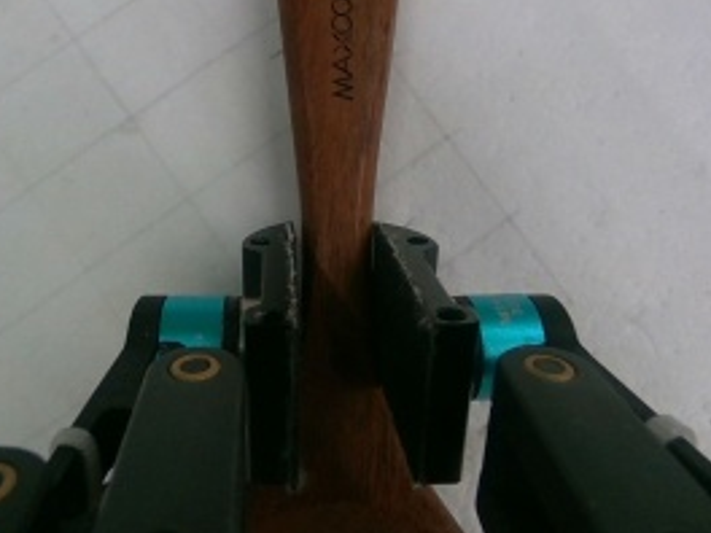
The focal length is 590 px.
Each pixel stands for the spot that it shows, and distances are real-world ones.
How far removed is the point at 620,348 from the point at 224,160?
82 mm

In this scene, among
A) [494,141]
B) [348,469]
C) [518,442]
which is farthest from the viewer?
[494,141]

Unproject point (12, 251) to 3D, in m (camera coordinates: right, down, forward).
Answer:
(-0.064, -0.003, 0.102)

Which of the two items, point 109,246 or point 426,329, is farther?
point 109,246

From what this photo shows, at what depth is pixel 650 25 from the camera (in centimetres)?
12.3

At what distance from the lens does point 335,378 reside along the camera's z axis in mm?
89

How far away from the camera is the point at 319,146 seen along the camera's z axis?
88mm

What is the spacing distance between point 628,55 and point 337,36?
0.065 metres

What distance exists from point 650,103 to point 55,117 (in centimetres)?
11.5

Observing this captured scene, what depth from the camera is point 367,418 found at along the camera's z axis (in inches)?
3.51

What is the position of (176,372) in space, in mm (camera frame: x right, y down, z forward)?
(-20, 12, 62)

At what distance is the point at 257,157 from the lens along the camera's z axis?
110mm

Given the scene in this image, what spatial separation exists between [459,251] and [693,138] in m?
0.051

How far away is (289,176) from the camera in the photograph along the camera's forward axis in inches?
4.34

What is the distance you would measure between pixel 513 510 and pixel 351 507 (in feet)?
0.093

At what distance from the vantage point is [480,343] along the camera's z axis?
0.251ft

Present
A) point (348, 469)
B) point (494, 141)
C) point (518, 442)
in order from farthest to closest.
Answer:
1. point (494, 141)
2. point (348, 469)
3. point (518, 442)

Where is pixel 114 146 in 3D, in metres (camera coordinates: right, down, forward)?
(-0.046, -0.023, 0.106)

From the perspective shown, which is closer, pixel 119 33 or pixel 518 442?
pixel 518 442

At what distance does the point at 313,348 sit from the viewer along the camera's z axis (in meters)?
0.089

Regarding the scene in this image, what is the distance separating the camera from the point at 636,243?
0.119 meters

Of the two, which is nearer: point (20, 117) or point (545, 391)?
point (545, 391)

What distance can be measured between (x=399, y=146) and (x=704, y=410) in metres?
0.075
